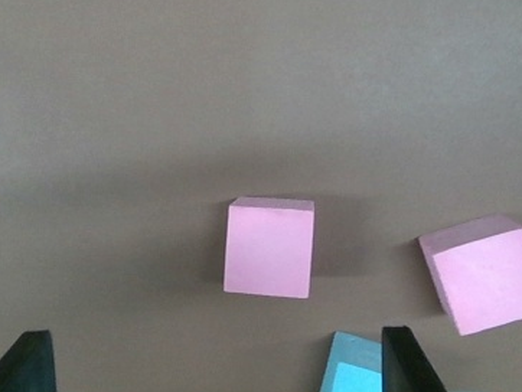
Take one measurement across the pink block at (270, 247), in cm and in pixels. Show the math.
Real size ≈ 6.0 cm
Opposite edges: (225, 244), (311, 250)
Size in pixels = sqrt((311 - 225)^2 + (250 - 244)^2) = 86 px
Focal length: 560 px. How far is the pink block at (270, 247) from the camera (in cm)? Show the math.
Distance = focal length * real size / size in pixels = 560 * 6.0 / 86 = 39.1 cm
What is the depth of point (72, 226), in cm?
47.1
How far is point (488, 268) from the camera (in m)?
0.37
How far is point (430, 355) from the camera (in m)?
0.44
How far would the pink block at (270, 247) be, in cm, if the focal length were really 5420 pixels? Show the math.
Distance = focal length * real size / size in pixels = 5420 * 6.0 / 86 = 378.1 cm
